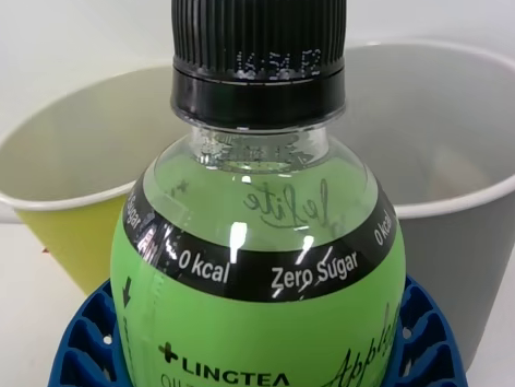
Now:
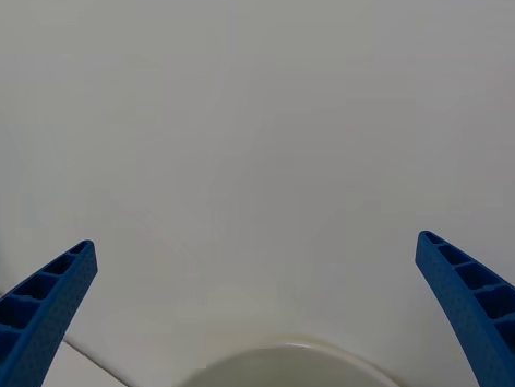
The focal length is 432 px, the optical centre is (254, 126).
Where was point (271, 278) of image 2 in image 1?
[85, 27]
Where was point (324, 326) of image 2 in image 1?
[134, 50]
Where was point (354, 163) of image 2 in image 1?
out of view
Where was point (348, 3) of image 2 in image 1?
out of view
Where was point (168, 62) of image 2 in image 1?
out of view
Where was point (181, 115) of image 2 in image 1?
out of view
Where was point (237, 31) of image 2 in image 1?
out of view
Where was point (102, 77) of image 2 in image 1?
out of view
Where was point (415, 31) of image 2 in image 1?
out of view
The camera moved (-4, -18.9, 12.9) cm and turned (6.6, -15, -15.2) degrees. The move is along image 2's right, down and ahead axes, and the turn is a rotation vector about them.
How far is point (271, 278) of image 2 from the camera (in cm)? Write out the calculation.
Same point in image 1: (85, 27)
Lens distortion: small
With the camera's turn undone = (85, 27) rotated by (-6.6, 15, 15.2) degrees = (229, 59)
Parallax in y = 59 − 278 = -219 px
Pixels from centre = 59 − 126 = -67 px
Depth = (focal length × move down − pixels from centre × move ahead) / parallax = (432 × (-18.9) − (-67) × 12.9) / (-219) = (-8164.8 − (-864.3)) / (-219) = -7300.5 / (-219) = 33.3 cm
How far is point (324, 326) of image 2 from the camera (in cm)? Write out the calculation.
Same point in image 1: (134, 50)
Lens distortion: small
With the camera's turn undone = (134, 50) rotated by (-6.6, 15, 15.2) degrees = (266, 89)
Parallax in y = 89 − 326 = -237 px
Pixels from centre = 89 − 126 = -37 px
Depth = (focal length × move down − pixels from centre × move ahead) / parallax = (432 × (-18.9) − (-37) × 12.9) / (-237) = (-8164.8 − (-477.3)) / (-237) = -7687.5 / (-237) = 32.4 cm
